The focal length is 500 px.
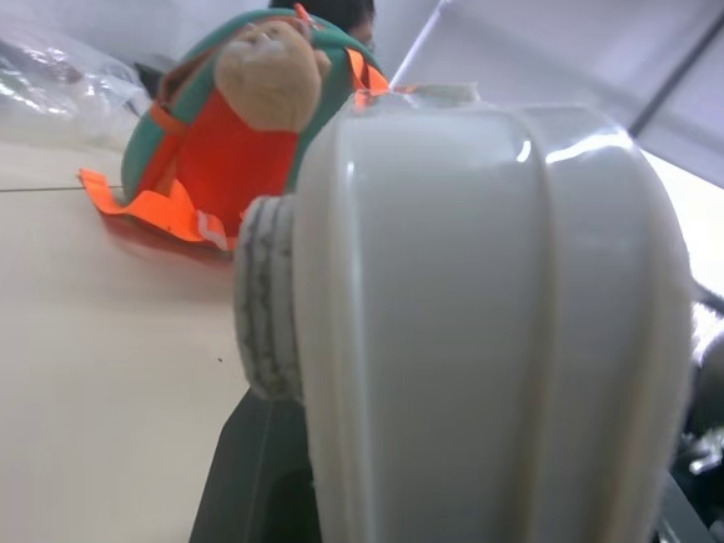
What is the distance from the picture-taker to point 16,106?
0.438 metres

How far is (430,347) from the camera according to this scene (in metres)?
0.053

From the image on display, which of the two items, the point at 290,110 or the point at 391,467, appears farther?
the point at 290,110

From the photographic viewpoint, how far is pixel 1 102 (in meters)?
0.424

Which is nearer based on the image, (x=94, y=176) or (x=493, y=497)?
(x=493, y=497)

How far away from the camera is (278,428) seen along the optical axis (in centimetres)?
6.4

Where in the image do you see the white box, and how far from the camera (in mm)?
(487, 343), 54 mm

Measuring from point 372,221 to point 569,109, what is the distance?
0.033 metres

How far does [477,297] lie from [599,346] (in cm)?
1.4

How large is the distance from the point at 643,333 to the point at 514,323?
14 mm

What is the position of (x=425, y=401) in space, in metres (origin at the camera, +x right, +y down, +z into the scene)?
(0.007, 0.014, 0.053)

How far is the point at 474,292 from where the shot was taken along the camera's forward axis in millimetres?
54

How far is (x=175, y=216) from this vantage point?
387 millimetres

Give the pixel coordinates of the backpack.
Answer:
(199,156)

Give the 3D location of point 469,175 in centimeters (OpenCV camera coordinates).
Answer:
(1.2, -1.1, 5.8)

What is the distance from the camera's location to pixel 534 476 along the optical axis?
0.182ft

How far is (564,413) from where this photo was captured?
5.4 cm
